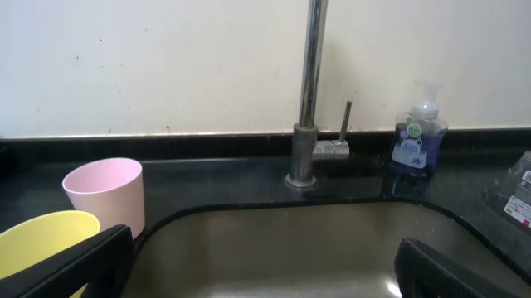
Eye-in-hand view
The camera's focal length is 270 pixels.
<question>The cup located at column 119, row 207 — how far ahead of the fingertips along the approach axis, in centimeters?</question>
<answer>roughly 14.5 centimeters</answer>
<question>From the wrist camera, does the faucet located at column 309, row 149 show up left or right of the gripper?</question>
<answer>right</answer>
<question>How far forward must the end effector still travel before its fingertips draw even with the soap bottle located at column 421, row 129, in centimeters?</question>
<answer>roughly 34.6 centimeters</answer>
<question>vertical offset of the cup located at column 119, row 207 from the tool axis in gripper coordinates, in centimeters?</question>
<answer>11.1 centimeters down</answer>
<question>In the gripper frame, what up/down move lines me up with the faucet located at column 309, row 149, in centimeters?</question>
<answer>11.7 centimeters down</answer>
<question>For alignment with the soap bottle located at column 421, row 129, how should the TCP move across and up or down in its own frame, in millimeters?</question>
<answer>254 millimeters to the right, then 107 millimeters down</answer>
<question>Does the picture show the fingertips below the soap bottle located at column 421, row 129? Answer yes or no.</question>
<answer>yes</answer>
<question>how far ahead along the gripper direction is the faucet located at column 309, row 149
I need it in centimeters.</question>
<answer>roughly 28.9 centimeters</answer>
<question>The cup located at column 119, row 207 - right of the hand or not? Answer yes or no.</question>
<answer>no</answer>
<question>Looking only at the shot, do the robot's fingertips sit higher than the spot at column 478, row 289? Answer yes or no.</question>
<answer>yes</answer>
